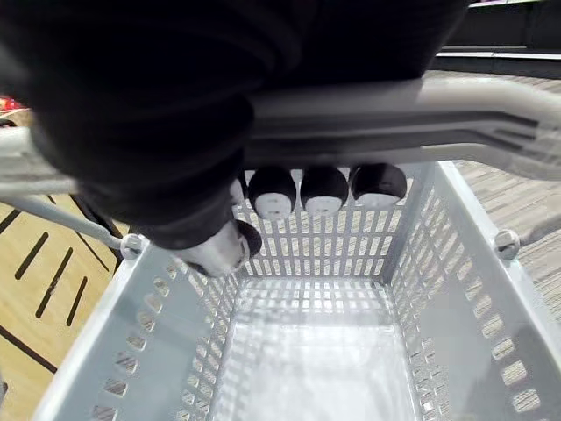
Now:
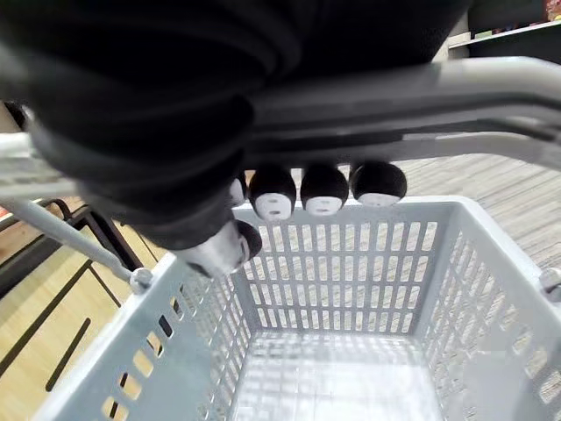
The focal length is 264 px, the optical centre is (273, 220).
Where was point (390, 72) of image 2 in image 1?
on the gripper
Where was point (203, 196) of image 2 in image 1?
on the gripper
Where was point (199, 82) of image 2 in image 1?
on the gripper
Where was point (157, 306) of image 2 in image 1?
hidden
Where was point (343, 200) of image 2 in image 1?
on the gripper
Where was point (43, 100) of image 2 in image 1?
on the gripper
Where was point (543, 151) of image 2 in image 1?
on the gripper
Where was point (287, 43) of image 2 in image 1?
on the gripper
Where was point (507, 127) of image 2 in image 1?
on the gripper
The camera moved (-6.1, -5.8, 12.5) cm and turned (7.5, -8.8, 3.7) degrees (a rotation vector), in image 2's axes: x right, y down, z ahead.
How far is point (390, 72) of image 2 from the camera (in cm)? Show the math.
Same point in image 1: it moves with the camera, so can't triangulate
Depth ~ 6.0 cm
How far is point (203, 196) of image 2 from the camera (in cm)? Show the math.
Same point in image 1: it moves with the camera, so can't triangulate
Depth ~ 5.9 cm
